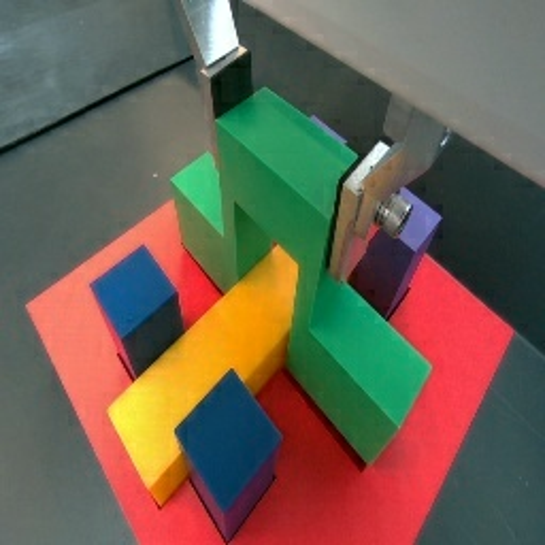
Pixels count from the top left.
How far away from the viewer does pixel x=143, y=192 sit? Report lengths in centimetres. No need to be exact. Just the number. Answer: 34
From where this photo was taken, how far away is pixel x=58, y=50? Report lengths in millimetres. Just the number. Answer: 381
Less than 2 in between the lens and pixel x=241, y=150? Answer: No
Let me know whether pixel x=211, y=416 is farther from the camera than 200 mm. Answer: No
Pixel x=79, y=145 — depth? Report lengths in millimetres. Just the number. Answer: 369
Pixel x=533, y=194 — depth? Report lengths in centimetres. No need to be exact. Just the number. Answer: 25
